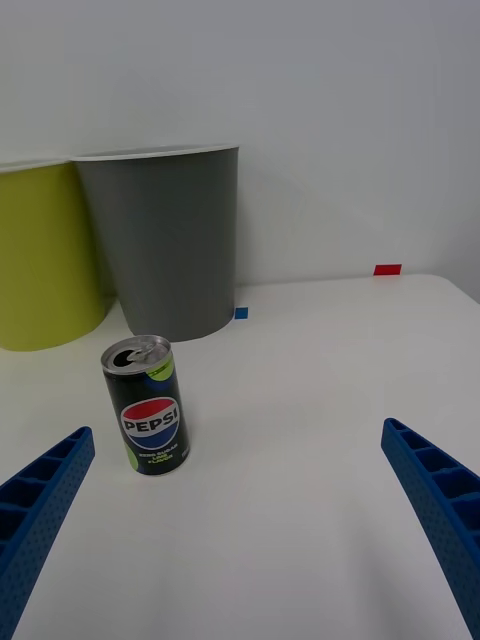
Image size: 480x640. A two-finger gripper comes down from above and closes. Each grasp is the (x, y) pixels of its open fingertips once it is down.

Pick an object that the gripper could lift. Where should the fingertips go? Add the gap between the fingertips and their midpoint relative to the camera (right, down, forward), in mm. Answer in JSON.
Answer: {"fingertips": [[94, 397], [189, 373]], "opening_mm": 74, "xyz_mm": [-72, 48, 304]}

